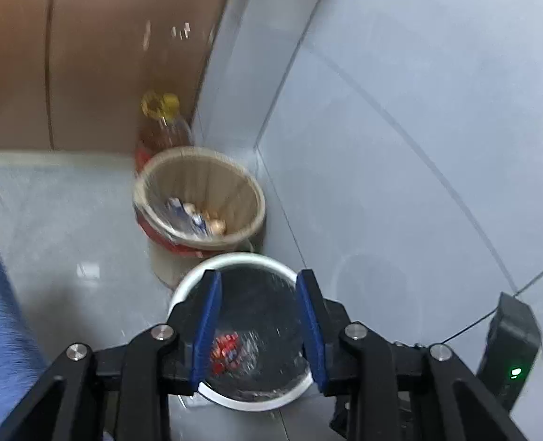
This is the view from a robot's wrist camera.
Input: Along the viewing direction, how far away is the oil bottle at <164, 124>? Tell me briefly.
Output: Somewhere near 26.9 in.
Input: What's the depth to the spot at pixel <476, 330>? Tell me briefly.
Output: Approximately 9.1 in.
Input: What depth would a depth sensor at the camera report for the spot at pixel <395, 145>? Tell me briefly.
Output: Maybe 13.5 in.
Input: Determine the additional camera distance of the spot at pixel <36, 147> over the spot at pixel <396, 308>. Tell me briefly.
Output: The spot at pixel <36, 147> is 13.1 in farther back.
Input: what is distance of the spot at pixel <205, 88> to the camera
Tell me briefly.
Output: Estimated at 27.5 in.
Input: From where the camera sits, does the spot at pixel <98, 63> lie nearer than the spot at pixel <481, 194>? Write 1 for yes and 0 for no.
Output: 0
